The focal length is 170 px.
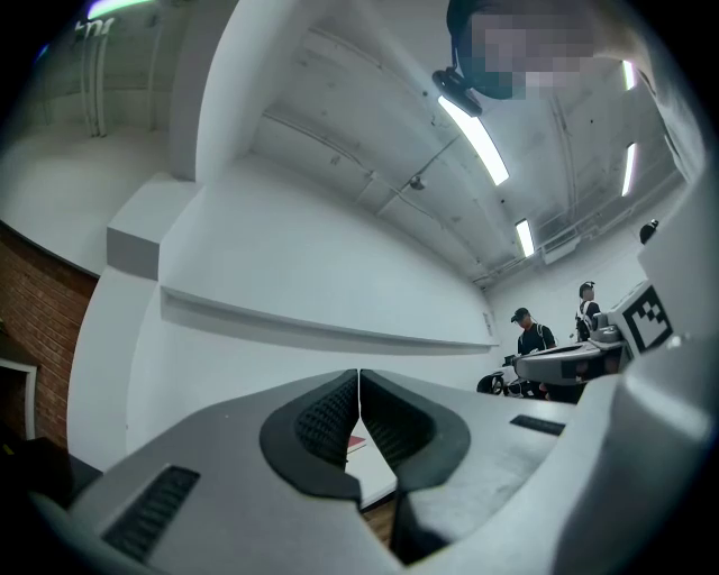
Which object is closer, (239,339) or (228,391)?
(228,391)

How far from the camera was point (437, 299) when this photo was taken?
7.346 ft

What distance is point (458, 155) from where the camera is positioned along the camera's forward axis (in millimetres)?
1645

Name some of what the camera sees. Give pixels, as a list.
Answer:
- table (373, 482)

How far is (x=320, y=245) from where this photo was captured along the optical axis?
1.407 meters

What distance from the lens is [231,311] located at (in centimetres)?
90.9

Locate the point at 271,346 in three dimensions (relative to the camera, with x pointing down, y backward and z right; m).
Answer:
(0.381, -0.994, -0.556)

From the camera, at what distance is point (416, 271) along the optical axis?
2211 millimetres

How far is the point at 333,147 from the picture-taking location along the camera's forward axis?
4.852ft

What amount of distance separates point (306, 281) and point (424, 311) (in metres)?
1.387

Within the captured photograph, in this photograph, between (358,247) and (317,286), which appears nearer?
(317,286)

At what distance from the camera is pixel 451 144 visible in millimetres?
1451

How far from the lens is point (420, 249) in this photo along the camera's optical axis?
263.6 cm

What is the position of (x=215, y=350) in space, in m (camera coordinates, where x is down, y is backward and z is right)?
(0.370, -0.782, -0.827)

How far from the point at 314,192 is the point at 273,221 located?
714mm

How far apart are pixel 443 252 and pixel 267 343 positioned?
10.250ft

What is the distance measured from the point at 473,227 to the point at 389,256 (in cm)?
203.9

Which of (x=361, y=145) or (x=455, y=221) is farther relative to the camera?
(x=455, y=221)
